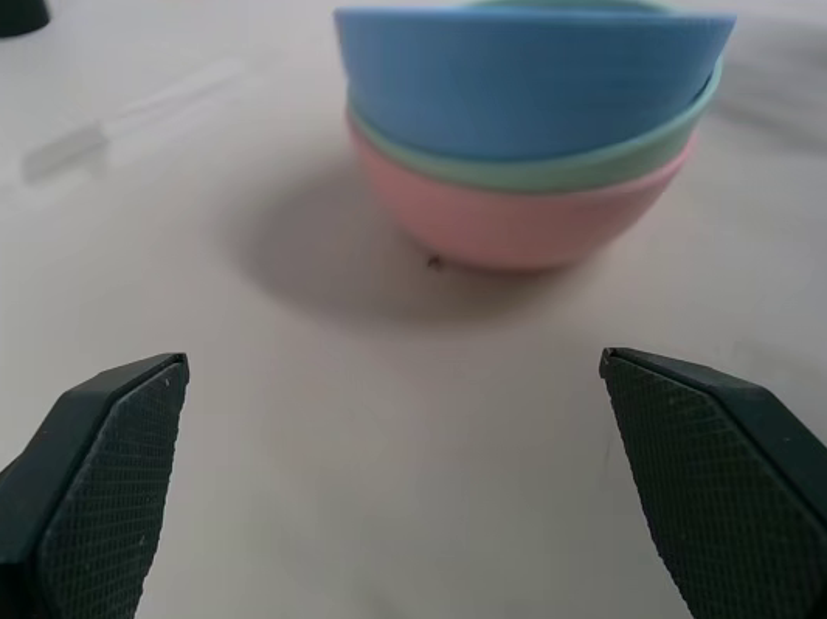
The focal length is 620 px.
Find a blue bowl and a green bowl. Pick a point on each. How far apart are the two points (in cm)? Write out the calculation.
Blue bowl: pixel (486, 84), depth ≈ 18.1 cm
Green bowl: pixel (627, 160), depth ≈ 19.6 cm
Difference in the image plane ≈ 5.3 cm
Depth difference = 19.6 − 18.1 = 1.5 cm
Straight-line distance = √(difference in the image plane² + depth difference²) = √(5.3² + 1.5²) = 5.5 cm
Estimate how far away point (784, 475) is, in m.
0.063
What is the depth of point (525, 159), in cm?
19.6
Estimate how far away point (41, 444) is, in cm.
6.8
